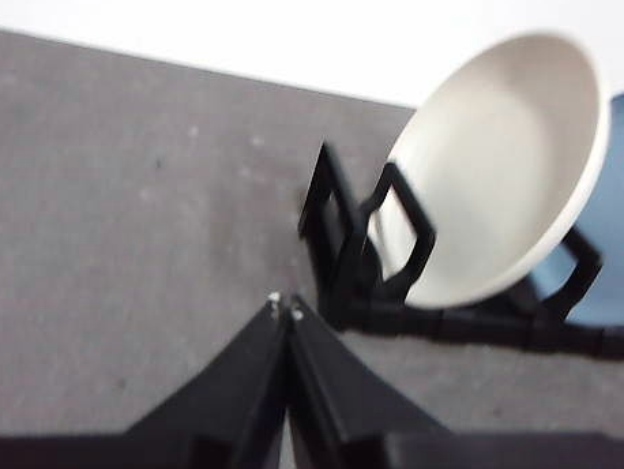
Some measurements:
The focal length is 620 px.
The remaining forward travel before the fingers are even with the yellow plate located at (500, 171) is 0.289 meters.
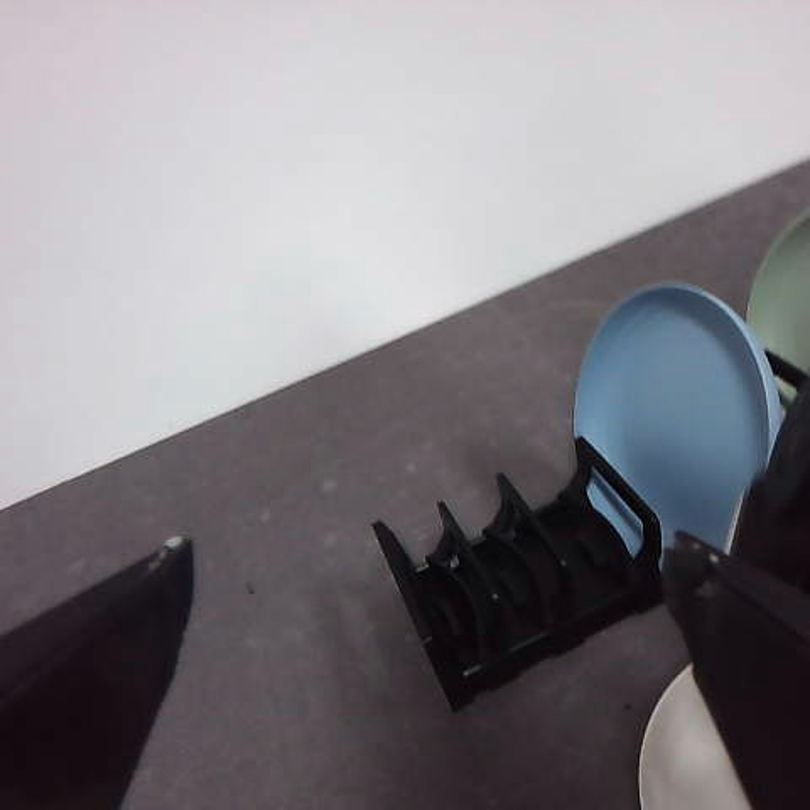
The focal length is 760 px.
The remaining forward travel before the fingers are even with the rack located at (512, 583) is 0.369 meters.
